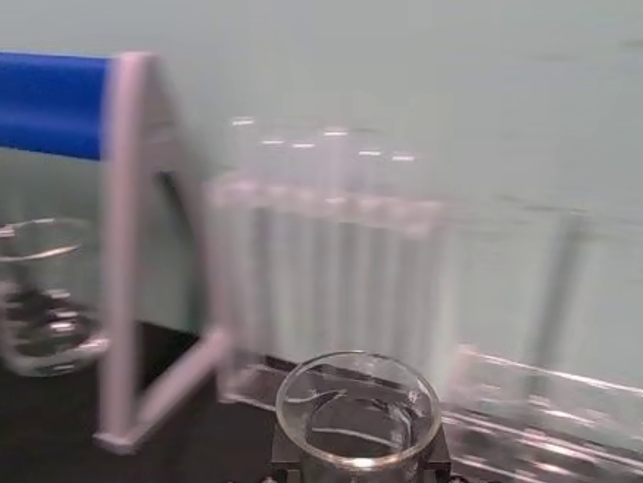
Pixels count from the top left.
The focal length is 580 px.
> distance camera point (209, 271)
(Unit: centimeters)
49.6 centimetres.
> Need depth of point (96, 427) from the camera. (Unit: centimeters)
44.5 centimetres.
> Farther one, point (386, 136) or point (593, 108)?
Point (386, 136).
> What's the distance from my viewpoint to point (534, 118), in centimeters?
36.8 centimetres.
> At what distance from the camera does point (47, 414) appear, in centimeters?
45.8 centimetres.
